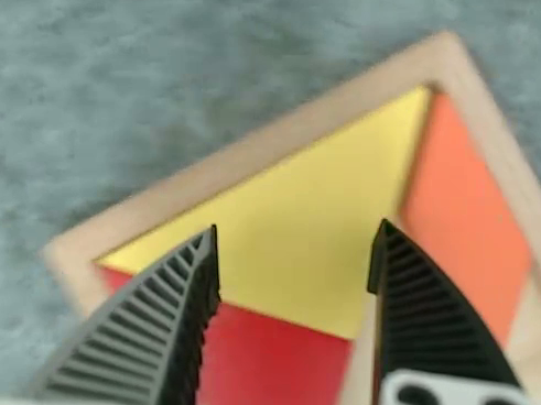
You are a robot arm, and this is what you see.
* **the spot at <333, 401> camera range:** 14 cm
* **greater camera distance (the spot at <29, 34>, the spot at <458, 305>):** The spot at <29, 34>
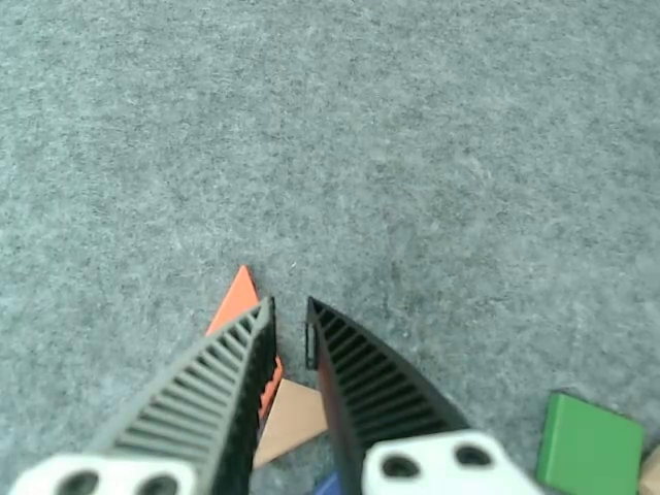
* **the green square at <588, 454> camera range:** 18 cm
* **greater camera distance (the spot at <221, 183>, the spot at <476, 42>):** The spot at <476, 42>
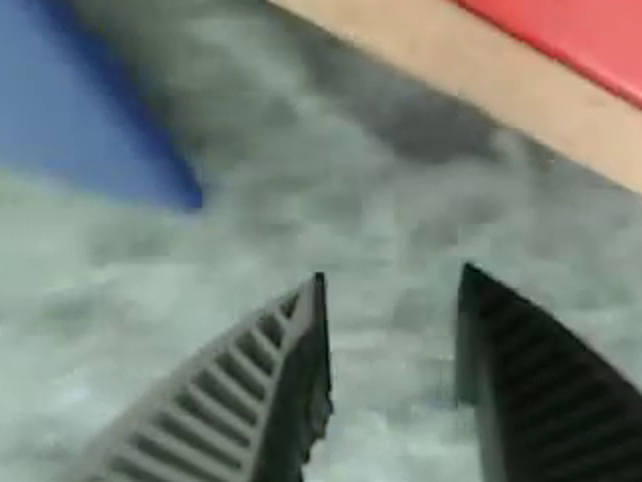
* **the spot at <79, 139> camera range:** 12 cm
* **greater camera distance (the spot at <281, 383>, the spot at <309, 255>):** The spot at <309, 255>
